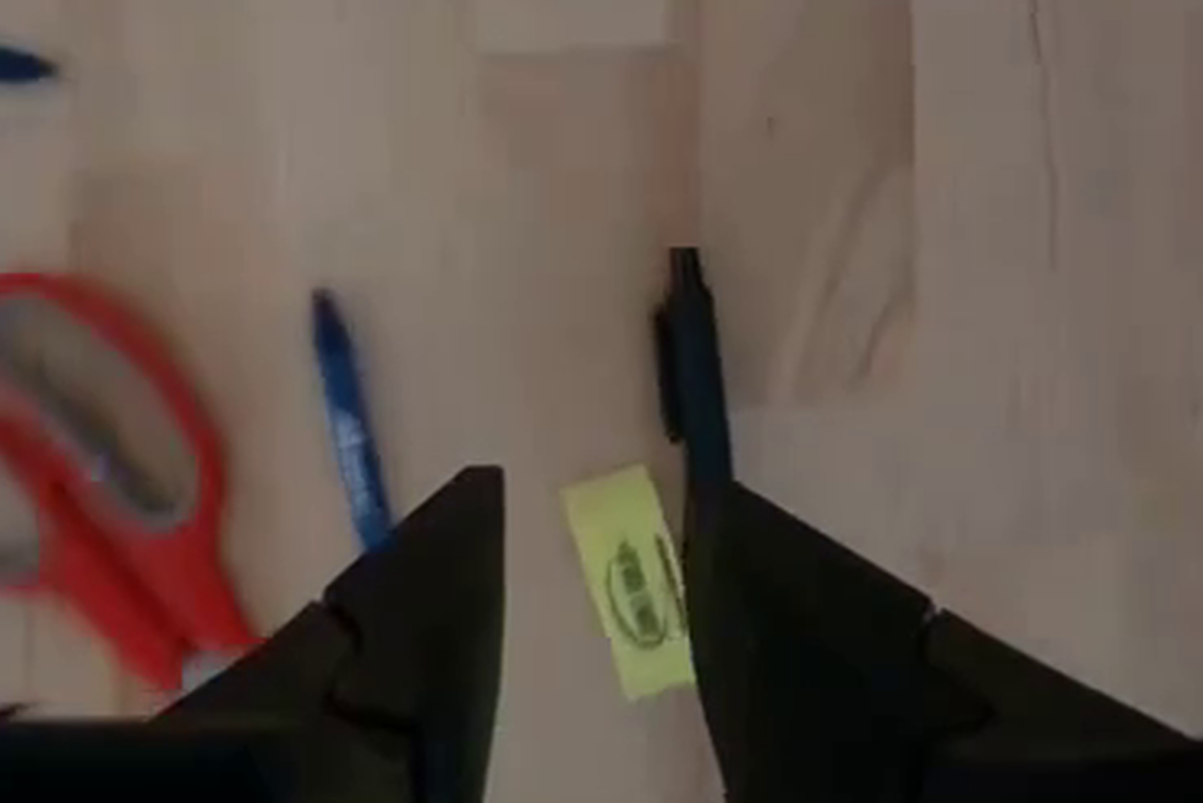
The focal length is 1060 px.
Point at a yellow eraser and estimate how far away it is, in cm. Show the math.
Location: (612, 505)
Endpoints: (604, 479), (667, 687)
Size in pixels = sqrt((667 - 604)^2 + (687 - 479)^2) = 217 px
Real size ≈ 5.2 cm
Distance from the camera = focal length * real size / size in pixels = 1060 * 5.2 / 217 = 25.4 cm
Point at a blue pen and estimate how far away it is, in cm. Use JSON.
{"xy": [359, 466], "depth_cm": 23.6}
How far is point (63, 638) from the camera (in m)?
0.245
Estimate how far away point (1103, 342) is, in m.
0.233
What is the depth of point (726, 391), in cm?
23.5
